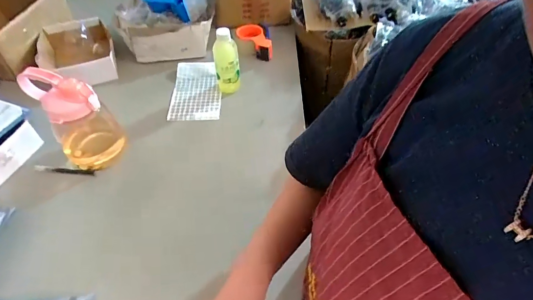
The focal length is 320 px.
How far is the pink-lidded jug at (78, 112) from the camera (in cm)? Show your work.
Edge pixels: (33, 66), (102, 168)
Real span across the view ≈ 24.5 cm
Apparent span = sqrt((102 - 33)^2 + (168 - 66)^2) = 123 px
Distance = focal length * real span / apparent span = 320 * 24.5 / 123 = 63.7 cm
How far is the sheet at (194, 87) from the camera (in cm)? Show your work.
Edge pixels: (194, 62), (194, 120)
Real span across the view ≈ 15.3 cm
Apparent span = 120 - 62 = 58 px
Distance = focal length * real span / apparent span = 320 * 15.3 / 58 = 84.4 cm
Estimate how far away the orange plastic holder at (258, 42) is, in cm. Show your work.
Edge pixels: (240, 26), (271, 59)
Real span across the view ≈ 13.3 cm
Apparent span = sqrt((271 - 240)^2 + (59 - 26)^2) = 45 px
Distance = focal length * real span / apparent span = 320 * 13.3 / 45 = 94.6 cm
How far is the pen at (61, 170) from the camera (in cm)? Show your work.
Edge pixels: (34, 167), (94, 173)
Real span across the view ≈ 12.6 cm
Apparent span = sqrt((94 - 34)^2 + (173 - 167)^2) = 60 px
Distance = focal length * real span / apparent span = 320 * 12.6 / 60 = 67.2 cm
